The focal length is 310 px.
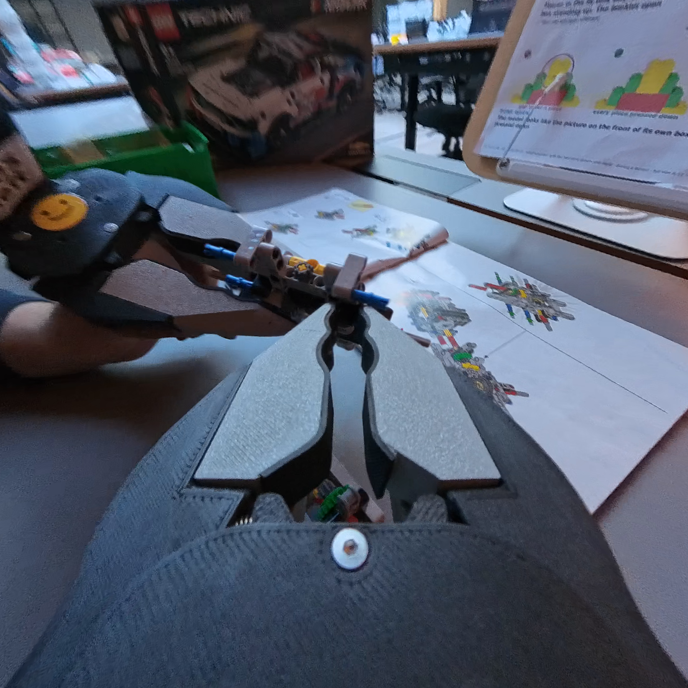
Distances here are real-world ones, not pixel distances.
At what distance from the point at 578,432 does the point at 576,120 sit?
0.324 metres

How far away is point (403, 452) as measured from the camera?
2.74 inches

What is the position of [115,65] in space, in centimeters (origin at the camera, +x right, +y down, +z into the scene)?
(-307.3, -376.4, 411.6)

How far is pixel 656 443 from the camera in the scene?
0.615 ft

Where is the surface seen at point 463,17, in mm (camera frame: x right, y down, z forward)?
(1340, -3636, 3325)

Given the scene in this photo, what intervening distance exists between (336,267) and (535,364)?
0.605 ft

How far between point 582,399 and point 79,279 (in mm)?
312

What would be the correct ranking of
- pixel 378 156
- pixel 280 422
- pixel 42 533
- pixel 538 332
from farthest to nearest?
1. pixel 378 156
2. pixel 538 332
3. pixel 42 533
4. pixel 280 422

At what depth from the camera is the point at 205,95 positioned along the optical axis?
585 mm

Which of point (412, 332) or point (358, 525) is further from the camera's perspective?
point (412, 332)

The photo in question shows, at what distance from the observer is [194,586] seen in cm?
4.7

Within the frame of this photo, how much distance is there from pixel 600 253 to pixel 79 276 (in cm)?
46.4

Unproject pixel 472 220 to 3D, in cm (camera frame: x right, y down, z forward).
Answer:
(17.7, -17.0, 41.8)

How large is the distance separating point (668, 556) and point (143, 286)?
292mm

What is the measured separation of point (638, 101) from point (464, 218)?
0.620ft

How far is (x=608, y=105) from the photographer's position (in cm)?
29.3

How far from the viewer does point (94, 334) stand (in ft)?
0.723

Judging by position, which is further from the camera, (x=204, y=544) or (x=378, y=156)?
(x=378, y=156)

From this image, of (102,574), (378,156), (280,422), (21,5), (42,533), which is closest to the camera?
(102,574)

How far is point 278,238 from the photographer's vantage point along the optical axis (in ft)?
1.338

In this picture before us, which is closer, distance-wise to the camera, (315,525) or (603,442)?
(315,525)

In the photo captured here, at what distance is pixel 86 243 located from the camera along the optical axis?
163mm

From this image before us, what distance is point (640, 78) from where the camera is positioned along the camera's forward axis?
27.6 centimetres
